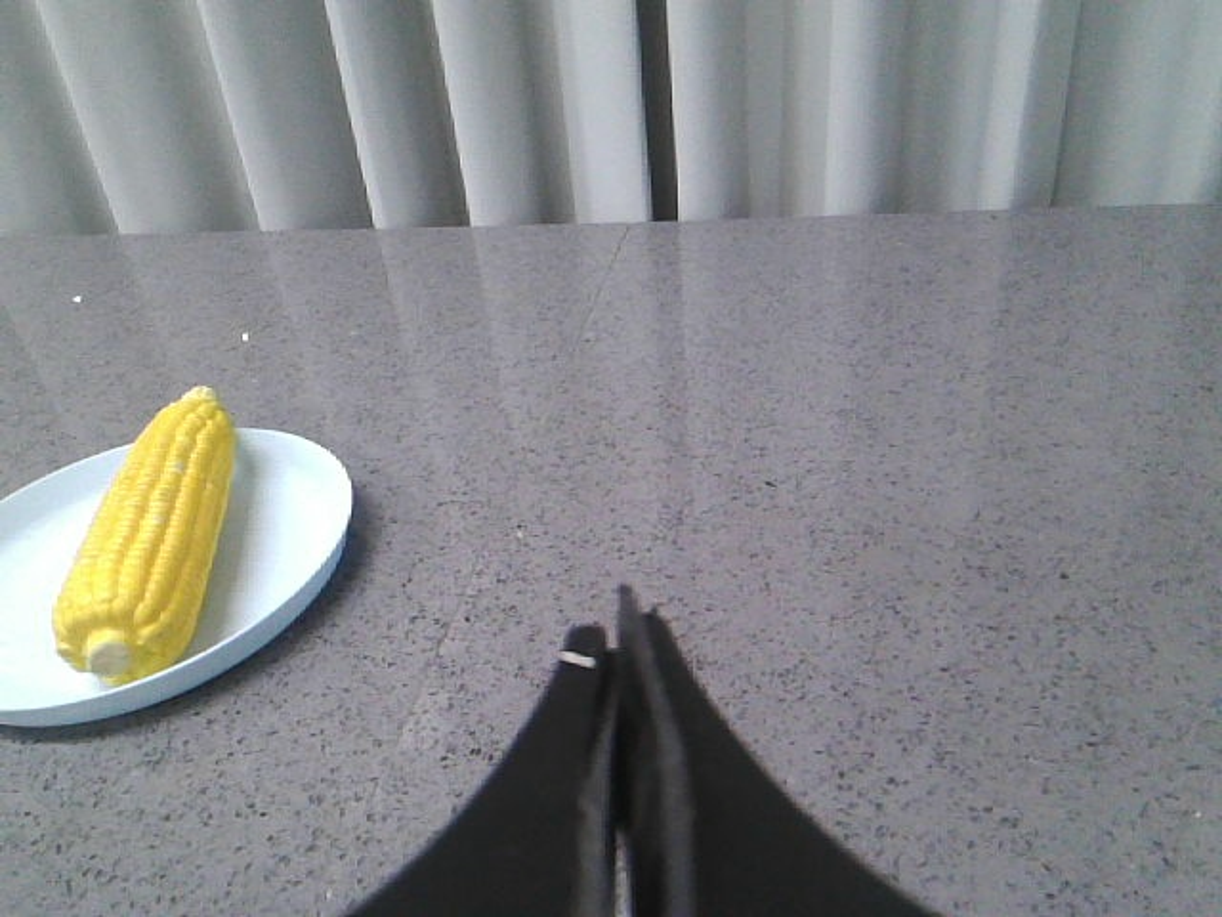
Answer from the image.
Prompt: How wide do my fingers need to spread to hold the corn at (151, 533)?
Response: 4.9 centimeters

Prompt: Given the plate at (289, 518) and the corn at (151, 533), return the one farther from the camera.
Response: The plate

